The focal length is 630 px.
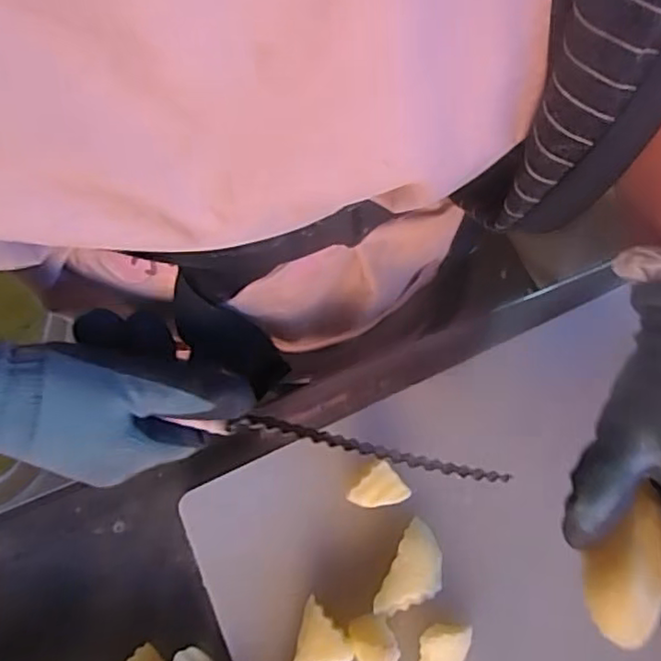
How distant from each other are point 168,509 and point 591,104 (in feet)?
1.054

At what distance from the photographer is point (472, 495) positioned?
14.53 inches

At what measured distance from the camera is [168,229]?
20.6 centimetres

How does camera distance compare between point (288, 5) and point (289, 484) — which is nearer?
point (288, 5)

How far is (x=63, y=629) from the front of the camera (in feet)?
1.254

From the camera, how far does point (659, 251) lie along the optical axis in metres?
0.260

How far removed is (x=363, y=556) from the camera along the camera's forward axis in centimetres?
36.0

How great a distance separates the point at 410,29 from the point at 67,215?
0.111 meters

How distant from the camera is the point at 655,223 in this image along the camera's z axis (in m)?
0.272

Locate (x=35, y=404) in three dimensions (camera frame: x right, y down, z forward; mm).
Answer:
(-121, 31, 289)

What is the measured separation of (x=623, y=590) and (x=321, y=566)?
0.169 metres

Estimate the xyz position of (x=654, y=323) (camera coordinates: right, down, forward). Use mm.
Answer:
(149, -3, 271)

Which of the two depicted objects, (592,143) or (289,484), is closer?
(592,143)

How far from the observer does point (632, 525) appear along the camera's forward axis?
0.260m

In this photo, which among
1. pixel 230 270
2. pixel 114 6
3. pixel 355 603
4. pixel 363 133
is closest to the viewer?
pixel 114 6

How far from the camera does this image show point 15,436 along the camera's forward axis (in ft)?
0.960

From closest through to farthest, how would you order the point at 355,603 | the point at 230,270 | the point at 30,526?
the point at 230,270 → the point at 355,603 → the point at 30,526

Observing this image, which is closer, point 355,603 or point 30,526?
point 355,603

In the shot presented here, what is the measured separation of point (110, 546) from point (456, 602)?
20.0 cm

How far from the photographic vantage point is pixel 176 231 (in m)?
0.207

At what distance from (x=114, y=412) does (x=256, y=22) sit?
19.4 centimetres

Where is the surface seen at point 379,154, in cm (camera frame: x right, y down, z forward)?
(1.6, -5.3, 18.7)

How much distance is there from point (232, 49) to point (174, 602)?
1.021 ft
